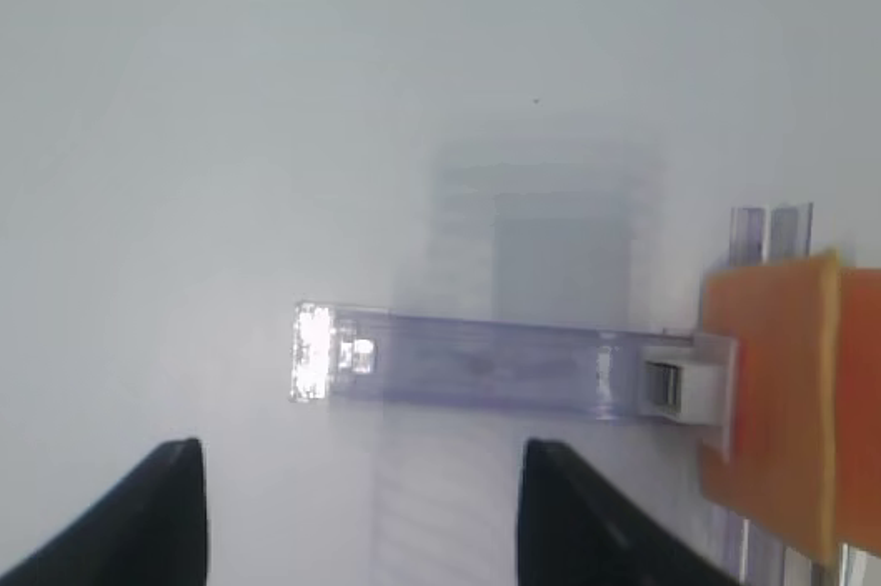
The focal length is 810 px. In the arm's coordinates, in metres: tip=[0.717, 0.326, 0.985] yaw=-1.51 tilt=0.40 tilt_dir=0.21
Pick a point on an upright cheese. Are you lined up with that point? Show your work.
Upright cheese: at (790, 403)
Where the gripper would land: (387, 367)
Error right in the picture ≈ 0.117 m
Error up in the picture ≈ -0.004 m
Picture right, in the arm's axes = (cos(yaw), sin(yaw)) = (cos(-1.51), sin(-1.51)) = (0.061, -0.998)
Picture up, in the arm's axes = (-sin(yaw), cos(yaw)) = (0.998, 0.061)
Move = error right * picture right + error up * picture up = 0.117 * (0.061, -0.998) + (-0.004) * (0.998, 0.061) = (0.003, -0.117) m
Target = tip + move = (0.717, 0.326) + (0.003, -0.117) = (0.720, 0.209) m
Length of the move = sqrt(0.003^2 + (-0.117)^2) = 0.117 m
Lined up (within 0.02 m)? 0.117 >= 0.02, so no
